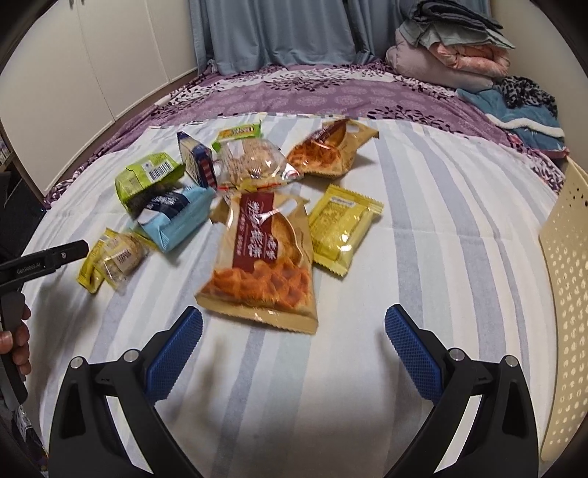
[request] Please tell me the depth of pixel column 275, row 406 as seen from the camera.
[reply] Around 0.104 meters.
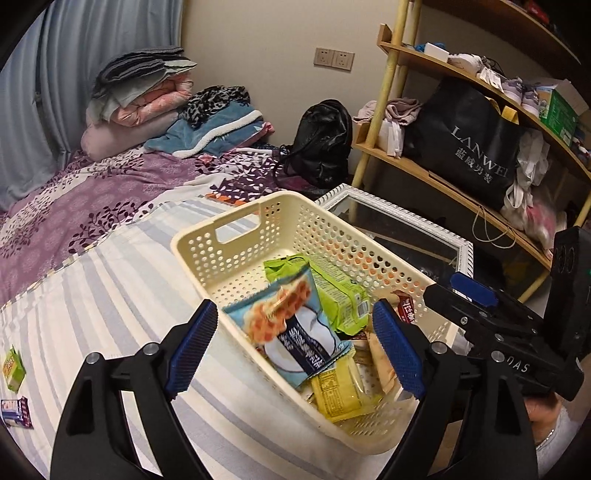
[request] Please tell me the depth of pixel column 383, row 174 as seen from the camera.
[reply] Around 0.845 meters.
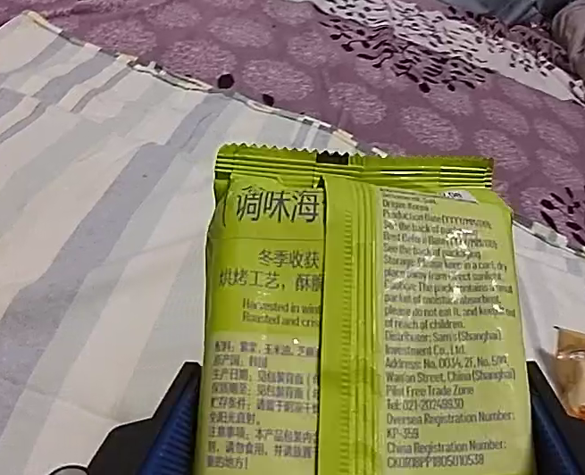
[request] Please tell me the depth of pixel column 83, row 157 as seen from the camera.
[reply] Around 0.421 meters.
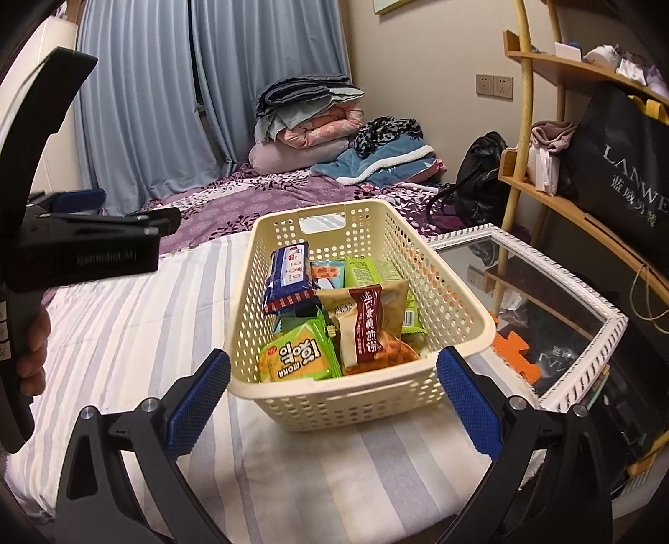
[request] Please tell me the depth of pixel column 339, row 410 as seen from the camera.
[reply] Around 0.175 meters.
